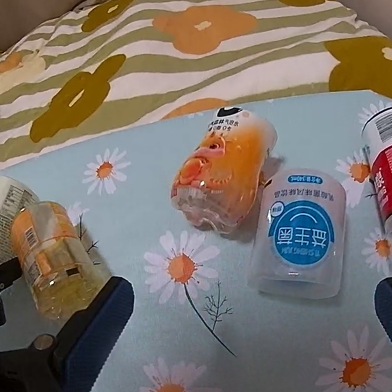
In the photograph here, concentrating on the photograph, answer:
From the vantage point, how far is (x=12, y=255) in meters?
0.212

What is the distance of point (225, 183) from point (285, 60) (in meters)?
0.384

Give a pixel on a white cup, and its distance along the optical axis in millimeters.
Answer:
(298, 240), 151 millimeters

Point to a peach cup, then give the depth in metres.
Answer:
(219, 180), 0.186 metres

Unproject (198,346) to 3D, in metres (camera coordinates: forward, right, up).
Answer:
(0.189, -0.002, -0.110)

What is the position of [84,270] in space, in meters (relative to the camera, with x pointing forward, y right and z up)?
(0.203, -0.088, -0.055)

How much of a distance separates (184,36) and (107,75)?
0.773 feet

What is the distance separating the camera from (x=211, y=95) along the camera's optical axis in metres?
0.474

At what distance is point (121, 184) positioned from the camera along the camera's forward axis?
27.1 centimetres

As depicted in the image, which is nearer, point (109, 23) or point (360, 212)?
point (360, 212)

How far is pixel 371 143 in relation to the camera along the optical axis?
201 mm

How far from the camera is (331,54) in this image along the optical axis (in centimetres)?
43.3

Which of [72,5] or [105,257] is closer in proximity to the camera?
[105,257]

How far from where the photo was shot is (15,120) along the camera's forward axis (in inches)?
28.42

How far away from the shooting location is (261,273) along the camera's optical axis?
0.160 m

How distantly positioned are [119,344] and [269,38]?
716 millimetres

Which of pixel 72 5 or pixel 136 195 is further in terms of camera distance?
pixel 72 5

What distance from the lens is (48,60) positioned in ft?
2.764

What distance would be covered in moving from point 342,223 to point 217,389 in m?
0.146
